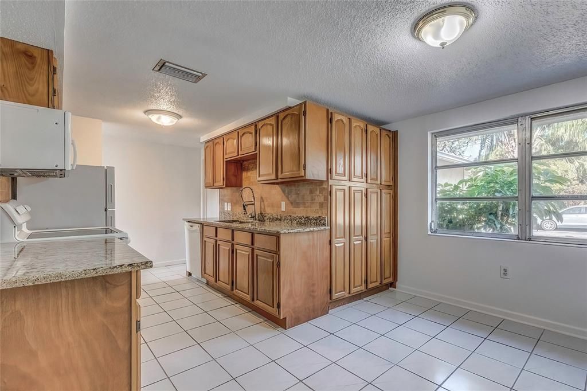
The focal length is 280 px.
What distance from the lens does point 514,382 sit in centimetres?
186

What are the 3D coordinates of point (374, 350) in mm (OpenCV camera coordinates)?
(652, 1254, 2266)

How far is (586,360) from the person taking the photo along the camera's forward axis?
2119mm

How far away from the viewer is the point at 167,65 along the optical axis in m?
2.29

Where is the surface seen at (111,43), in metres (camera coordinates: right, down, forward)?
(-1.29, -1.07, 1.98)

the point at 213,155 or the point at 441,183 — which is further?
the point at 213,155

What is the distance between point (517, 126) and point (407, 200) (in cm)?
143

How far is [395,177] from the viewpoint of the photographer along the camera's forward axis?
396cm

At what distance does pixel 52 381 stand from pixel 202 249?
3.06 metres

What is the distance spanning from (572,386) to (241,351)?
7.49 feet

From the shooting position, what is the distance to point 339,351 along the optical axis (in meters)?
2.26

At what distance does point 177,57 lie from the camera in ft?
7.16

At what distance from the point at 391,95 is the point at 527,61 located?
3.63 feet

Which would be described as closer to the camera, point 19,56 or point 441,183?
point 19,56

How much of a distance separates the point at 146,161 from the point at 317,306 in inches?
162

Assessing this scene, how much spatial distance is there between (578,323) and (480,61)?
2476 millimetres

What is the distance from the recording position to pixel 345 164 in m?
3.30

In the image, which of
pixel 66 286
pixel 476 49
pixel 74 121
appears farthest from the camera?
pixel 74 121

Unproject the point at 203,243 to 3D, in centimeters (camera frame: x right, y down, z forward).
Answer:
(-132, 70, 409)

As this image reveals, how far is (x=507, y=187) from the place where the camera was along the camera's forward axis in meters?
3.06

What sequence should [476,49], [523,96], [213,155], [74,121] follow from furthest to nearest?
[213,155]
[74,121]
[523,96]
[476,49]

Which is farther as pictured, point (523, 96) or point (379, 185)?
point (379, 185)

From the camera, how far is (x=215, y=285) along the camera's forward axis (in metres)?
3.85
